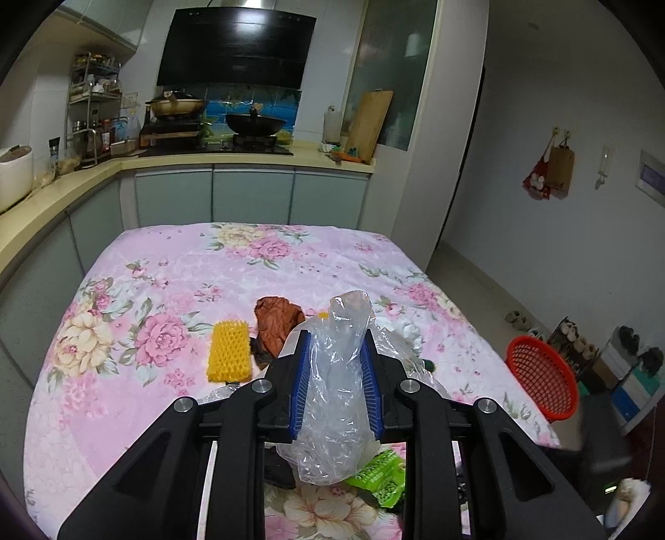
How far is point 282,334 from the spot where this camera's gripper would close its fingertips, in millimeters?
145

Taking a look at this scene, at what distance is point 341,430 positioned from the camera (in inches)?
3.42

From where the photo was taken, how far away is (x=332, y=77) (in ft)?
4.217

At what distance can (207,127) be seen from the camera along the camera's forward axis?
3.988 feet

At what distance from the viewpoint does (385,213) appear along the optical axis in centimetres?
113.5

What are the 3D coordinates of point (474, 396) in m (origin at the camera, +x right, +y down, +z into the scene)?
(0.178, 0.151, 0.260)

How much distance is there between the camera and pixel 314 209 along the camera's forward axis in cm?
120.6

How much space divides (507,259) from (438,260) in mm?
679

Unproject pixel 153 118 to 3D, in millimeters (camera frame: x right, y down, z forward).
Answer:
(-963, -855, 933)

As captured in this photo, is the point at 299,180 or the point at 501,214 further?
the point at 501,214

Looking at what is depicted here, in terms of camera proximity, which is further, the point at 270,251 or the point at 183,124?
the point at 183,124

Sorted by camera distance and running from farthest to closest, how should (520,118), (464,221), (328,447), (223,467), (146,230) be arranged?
(464,221) > (520,118) > (146,230) > (328,447) > (223,467)

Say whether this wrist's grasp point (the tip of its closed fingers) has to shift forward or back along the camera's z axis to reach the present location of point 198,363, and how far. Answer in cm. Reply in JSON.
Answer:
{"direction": "forward", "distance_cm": 11.2}

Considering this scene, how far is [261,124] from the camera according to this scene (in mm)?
1036

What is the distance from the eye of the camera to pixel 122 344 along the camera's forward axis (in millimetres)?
225

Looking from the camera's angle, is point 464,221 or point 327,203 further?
point 464,221

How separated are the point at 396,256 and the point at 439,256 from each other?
204.4 cm

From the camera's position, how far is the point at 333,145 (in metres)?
1.461

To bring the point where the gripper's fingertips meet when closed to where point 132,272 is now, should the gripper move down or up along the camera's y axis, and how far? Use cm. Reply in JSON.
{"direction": "up", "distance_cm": 4.1}

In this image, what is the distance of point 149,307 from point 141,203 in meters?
0.888

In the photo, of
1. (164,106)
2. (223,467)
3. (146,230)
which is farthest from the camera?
(164,106)

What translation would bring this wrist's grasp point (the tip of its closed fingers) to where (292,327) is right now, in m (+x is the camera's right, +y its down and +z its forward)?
(-0.041, 0.019, 0.132)

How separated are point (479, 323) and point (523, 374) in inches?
50.00

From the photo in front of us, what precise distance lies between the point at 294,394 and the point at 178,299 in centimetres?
31.3

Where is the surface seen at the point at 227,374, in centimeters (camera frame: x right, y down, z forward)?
(-10.4, 9.7, 22.7)

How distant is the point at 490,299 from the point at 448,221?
965mm

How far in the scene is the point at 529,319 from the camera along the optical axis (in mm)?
1618
